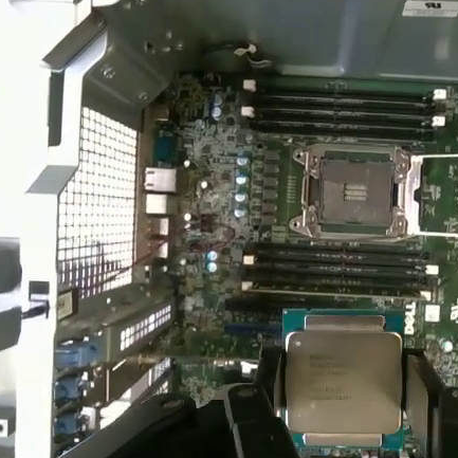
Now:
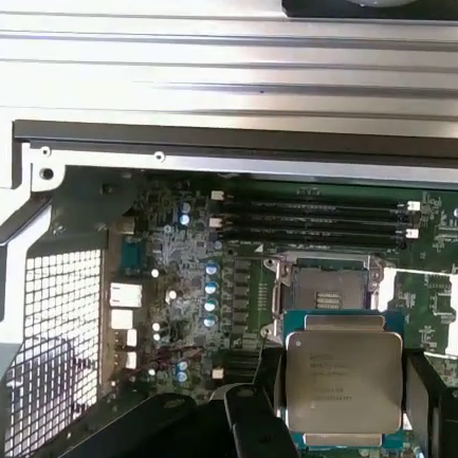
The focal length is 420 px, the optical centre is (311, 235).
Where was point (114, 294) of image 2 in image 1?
[149, 178]
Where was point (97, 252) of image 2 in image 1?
[134, 133]
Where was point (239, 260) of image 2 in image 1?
[269, 153]
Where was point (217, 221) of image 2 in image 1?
[249, 110]
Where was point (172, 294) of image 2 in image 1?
[204, 184]
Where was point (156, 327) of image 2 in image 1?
[187, 217]
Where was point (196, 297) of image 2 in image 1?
[226, 191]
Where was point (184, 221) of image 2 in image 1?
[215, 114]
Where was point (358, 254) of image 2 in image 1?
[384, 147]
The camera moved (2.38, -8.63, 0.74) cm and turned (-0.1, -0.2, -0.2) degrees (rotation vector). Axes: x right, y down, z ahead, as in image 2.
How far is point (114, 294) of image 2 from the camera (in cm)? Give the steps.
In image 1: (149, 178)
Lens distortion: small
Without the rotation = (149, 178) rotated by (0.1, 0.2, 0.2) degrees = (151, 177)
Disparity in y = 177 - 294 = -117 px
Pixels from centre = 177 - 235 = -58 px
Depth = (focal length × move down - pixels from centre × move ahead) / disparity = (420 × (-8.63) - (-58) × 0.74) / (-117) = (-3624.6 - (-42.92)) / (-117) = -3581.68 / (-117) = 30.6 cm
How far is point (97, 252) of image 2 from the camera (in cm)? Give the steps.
In image 1: (134, 133)
Lens distortion: small
Without the rotation = (134, 133) rotated by (0.1, 0.2, 0.2) degrees = (136, 132)
Disparity in y = 132 - 252 = -120 px
Pixels from centre = 132 - 235 = -103 px
Depth = (focal length × move down - pixels from centre × move ahead) / disparity = (420 × (-8.63) - (-103) × 0.74) / (-120) = (-3624.6 - (-76.22)) / (-120) = -3548.38 / (-120) = 29.6 cm
